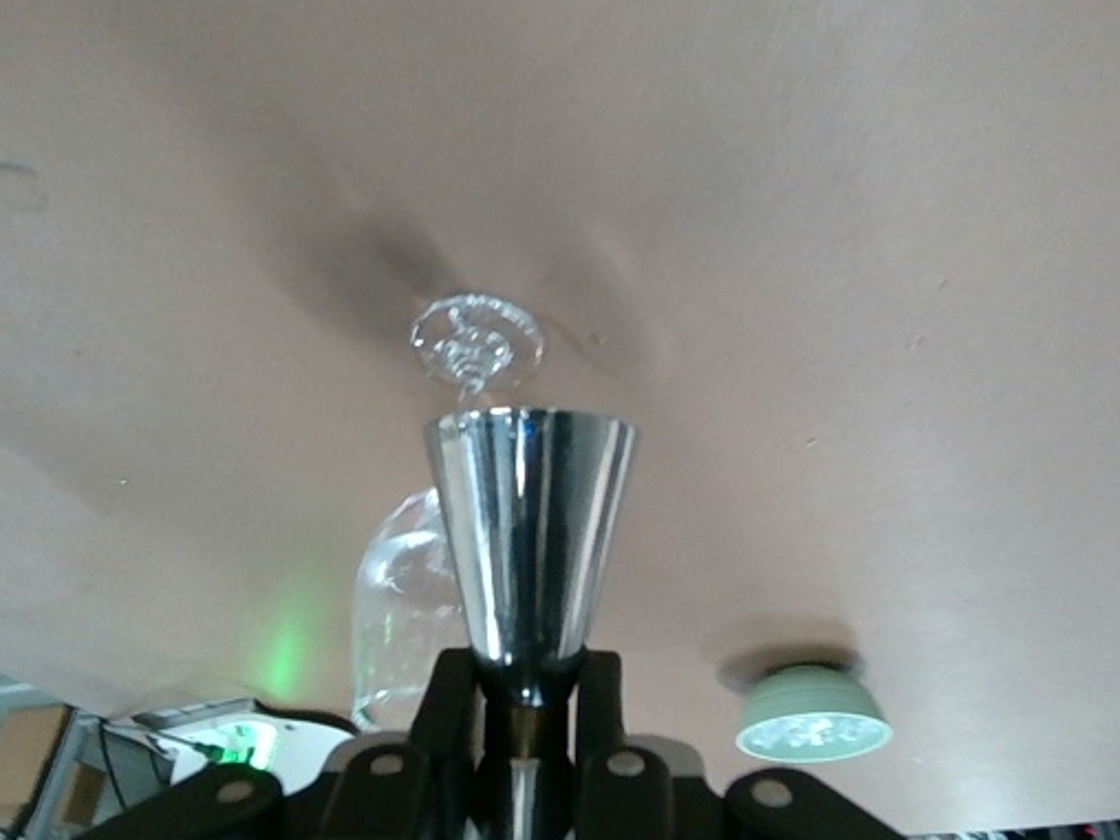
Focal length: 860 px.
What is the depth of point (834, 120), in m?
0.341
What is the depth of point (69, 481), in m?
0.548
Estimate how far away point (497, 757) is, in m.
0.138
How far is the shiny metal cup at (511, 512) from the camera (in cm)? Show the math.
Real span ~ 4.3 cm
Edges: (478, 657), (536, 410)
Apparent span = sqrt((536 - 478)**2 + (657 - 410)**2) = 254 px
Distance from the camera = focal length * real span / apparent span = 860 * 4.3 / 254 = 14.6 cm
